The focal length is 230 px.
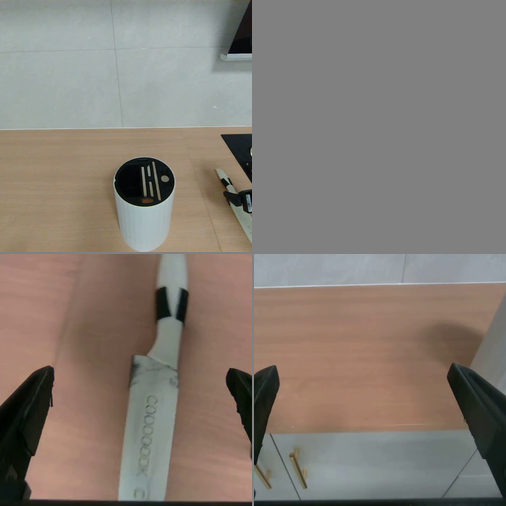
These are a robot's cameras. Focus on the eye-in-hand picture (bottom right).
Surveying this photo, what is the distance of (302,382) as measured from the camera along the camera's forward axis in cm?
41.9

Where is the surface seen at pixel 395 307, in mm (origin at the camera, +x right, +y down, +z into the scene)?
(43, -216, 693)

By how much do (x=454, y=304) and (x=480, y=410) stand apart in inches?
27.43

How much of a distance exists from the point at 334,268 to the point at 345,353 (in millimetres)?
415

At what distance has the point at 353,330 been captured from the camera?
574 millimetres

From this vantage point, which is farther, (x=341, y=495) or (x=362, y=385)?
(x=341, y=495)

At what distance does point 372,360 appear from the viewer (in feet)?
1.61

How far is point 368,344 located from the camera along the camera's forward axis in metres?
0.53

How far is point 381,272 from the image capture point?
0.79 metres

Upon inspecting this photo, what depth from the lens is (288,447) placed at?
0.39 meters

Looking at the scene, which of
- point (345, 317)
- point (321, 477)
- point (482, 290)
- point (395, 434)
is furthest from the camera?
point (482, 290)

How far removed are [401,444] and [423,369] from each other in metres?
0.16

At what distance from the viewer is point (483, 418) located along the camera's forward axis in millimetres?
101

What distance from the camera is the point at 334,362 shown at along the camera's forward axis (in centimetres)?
47.3

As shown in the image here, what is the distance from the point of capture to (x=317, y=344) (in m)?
0.52

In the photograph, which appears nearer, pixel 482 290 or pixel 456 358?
pixel 456 358

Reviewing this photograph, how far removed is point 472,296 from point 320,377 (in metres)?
0.61

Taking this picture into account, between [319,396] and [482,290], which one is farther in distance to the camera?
[482,290]

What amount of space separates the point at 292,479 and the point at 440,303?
65.3 centimetres

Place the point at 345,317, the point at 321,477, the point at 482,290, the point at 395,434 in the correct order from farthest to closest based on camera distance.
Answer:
the point at 482,290 > the point at 345,317 > the point at 321,477 > the point at 395,434

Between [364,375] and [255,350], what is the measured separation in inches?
10.20

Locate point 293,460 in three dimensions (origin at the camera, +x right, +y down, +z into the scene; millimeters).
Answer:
(-164, 154, 411)

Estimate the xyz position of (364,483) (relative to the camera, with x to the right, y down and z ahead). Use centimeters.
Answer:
(-3.8, 25.8, 56.4)
